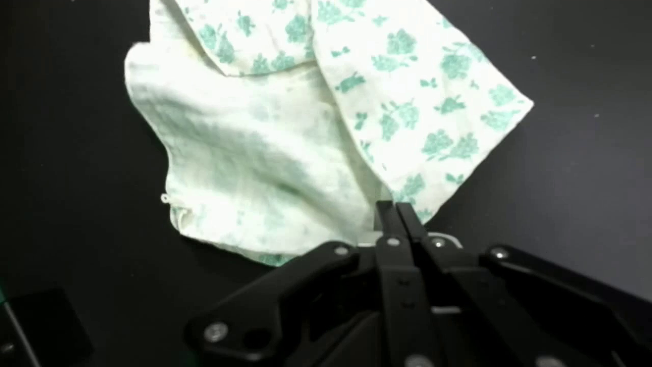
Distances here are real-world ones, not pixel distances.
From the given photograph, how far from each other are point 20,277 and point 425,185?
247 millimetres

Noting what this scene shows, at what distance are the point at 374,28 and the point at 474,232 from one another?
0.398ft

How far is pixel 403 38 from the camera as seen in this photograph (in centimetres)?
19.2

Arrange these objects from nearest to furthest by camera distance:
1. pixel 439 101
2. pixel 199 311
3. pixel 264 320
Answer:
1. pixel 264 320
2. pixel 439 101
3. pixel 199 311

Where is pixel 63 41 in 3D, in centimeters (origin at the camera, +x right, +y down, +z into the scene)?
(-16.8, -9.1, 23.7)

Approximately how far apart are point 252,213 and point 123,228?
0.084 meters

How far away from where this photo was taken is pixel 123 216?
225 millimetres

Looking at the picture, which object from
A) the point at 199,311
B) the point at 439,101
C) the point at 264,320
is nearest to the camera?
the point at 264,320

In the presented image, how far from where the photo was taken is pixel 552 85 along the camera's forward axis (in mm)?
204

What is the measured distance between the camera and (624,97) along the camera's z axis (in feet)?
0.655

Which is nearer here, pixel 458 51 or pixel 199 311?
pixel 458 51

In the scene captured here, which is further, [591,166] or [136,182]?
[136,182]

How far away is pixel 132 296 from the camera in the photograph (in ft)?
0.727

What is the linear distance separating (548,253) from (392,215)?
0.105 meters

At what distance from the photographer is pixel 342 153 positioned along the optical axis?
19.6cm

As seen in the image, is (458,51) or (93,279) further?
(93,279)

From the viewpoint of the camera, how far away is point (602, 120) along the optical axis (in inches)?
7.88

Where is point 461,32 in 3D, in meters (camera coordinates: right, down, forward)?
(0.075, -0.086, 0.211)

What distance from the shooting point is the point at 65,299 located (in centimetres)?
22.4

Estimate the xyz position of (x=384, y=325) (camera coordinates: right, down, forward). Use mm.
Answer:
(12, 30, 80)

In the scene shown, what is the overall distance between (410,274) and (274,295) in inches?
1.46

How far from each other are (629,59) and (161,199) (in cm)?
27.3

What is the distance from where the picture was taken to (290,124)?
0.201 meters
